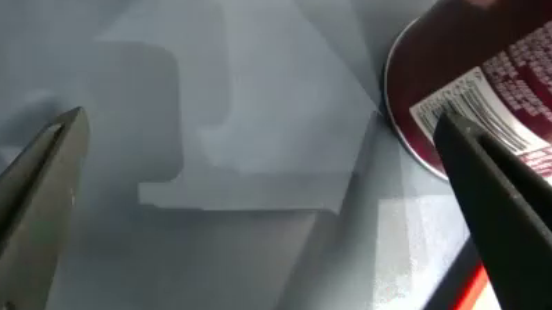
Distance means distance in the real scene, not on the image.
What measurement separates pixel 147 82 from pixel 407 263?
4.03 inches

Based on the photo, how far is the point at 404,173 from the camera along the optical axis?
0.155 metres

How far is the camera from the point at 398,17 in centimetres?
17.0

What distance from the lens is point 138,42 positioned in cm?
15.1

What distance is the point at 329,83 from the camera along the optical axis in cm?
15.9

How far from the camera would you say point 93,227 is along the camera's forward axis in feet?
0.441

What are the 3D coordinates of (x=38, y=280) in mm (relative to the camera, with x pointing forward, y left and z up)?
(90, 50, -26)

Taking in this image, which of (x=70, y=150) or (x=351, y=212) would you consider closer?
(x=70, y=150)

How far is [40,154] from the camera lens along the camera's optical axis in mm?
101

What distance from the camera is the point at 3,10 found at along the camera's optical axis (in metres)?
0.145

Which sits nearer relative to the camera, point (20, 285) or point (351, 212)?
point (20, 285)

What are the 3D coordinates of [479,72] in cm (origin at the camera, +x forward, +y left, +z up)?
(12.0, -5.1, 2.1)

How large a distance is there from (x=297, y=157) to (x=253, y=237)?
0.030 m

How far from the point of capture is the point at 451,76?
0.426ft

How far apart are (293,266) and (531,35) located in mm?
87

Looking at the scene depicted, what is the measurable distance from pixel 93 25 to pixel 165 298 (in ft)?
0.308

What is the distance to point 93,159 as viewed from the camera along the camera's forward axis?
139 millimetres

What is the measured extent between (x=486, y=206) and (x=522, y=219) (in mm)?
13

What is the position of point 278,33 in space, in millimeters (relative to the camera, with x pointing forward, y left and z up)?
(160, 0, 43)

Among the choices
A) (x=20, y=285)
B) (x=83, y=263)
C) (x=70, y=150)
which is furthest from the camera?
(x=83, y=263)

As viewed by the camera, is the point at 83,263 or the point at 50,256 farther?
the point at 83,263

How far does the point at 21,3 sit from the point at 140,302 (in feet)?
0.356

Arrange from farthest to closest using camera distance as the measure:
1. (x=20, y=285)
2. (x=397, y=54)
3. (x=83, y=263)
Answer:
(x=397, y=54), (x=83, y=263), (x=20, y=285)
